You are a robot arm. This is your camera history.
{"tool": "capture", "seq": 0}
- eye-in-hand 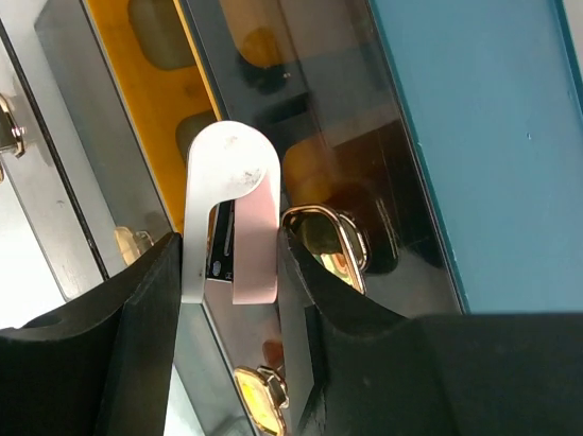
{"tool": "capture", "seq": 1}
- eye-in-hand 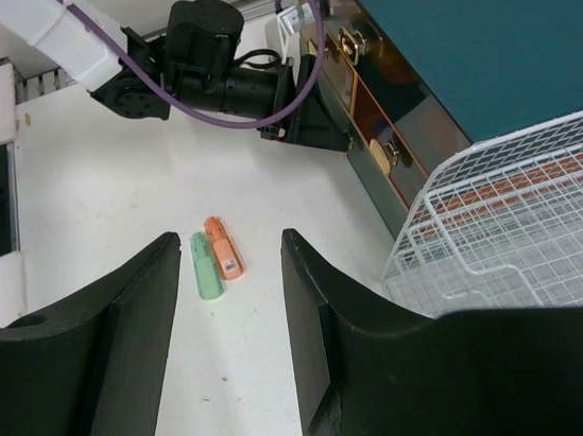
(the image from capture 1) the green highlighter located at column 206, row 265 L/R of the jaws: Left
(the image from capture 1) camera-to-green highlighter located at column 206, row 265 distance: 49.5 centimeters
